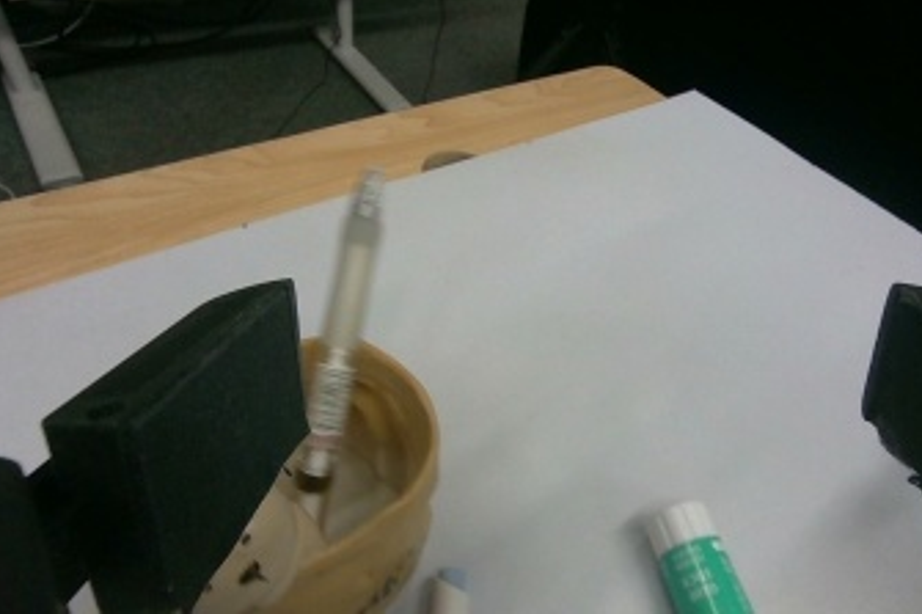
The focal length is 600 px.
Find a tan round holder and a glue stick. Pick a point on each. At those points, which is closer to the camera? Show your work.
Tan round holder: pixel (350, 579), depth ≈ 15.2 cm
Glue stick: pixel (700, 579), depth ≈ 20.7 cm
Depths: 15.2 < 20.7
Closer to the camera: tan round holder
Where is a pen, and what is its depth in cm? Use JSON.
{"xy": [331, 384], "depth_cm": 17.4}
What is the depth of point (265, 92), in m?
1.542
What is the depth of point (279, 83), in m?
1.582
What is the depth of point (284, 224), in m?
0.324
